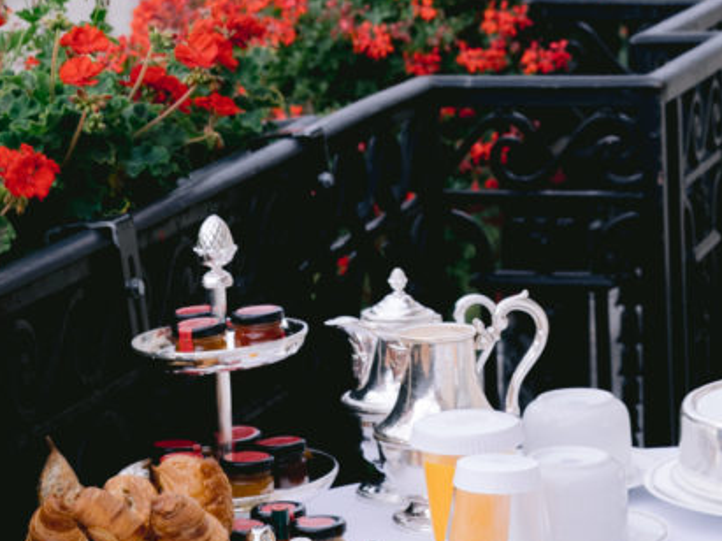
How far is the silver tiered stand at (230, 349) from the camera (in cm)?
243.8
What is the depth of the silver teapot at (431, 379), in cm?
243.9
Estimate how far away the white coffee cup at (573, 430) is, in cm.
239.3
